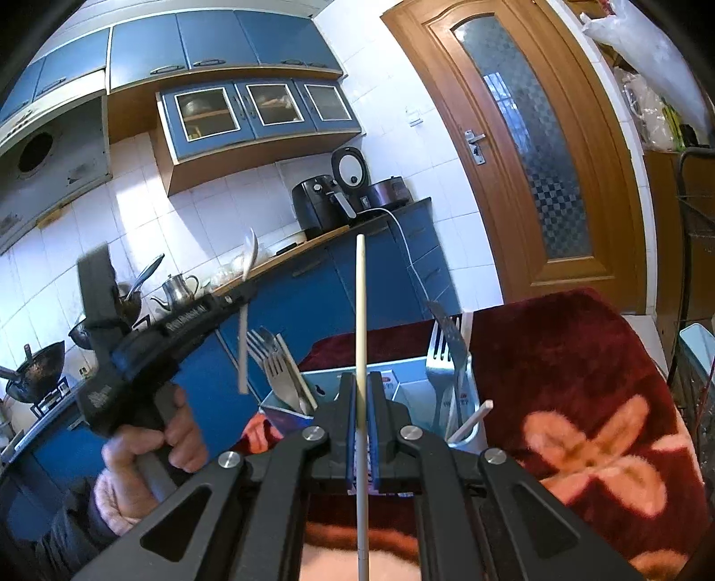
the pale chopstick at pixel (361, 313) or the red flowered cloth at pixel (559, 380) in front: the pale chopstick
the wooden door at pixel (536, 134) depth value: 33.3 inches
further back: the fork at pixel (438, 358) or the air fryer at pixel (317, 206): the air fryer
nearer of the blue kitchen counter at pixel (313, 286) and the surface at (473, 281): the blue kitchen counter at pixel (313, 286)
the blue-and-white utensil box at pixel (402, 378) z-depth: 8.8 inches
